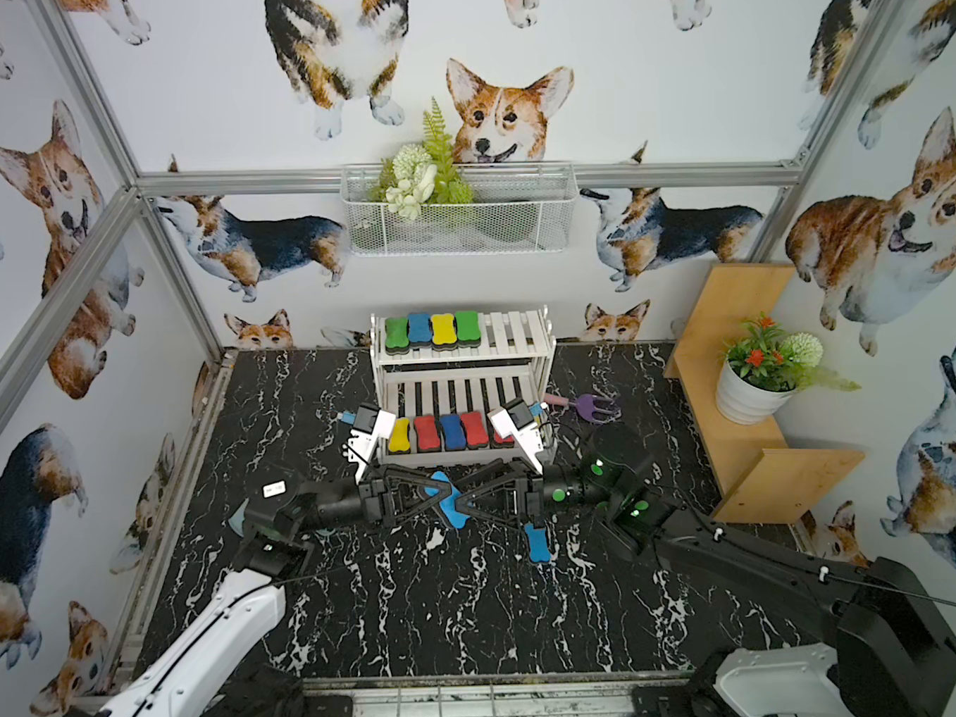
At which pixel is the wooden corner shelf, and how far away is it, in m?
(759, 479), 0.831 m
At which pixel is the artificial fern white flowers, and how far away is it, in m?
(416, 177), 0.804 m
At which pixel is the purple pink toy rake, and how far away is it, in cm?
(590, 405), 113.1 cm
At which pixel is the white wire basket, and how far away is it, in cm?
(508, 198), 95.5 cm
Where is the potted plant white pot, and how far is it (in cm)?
(764, 365), 90.2 cm
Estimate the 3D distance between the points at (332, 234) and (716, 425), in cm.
84.0
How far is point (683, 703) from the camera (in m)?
0.76
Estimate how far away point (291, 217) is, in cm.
102.2
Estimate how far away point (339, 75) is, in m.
0.83
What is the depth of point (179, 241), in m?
1.04
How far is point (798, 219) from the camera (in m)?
1.00
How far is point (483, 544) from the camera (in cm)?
93.3
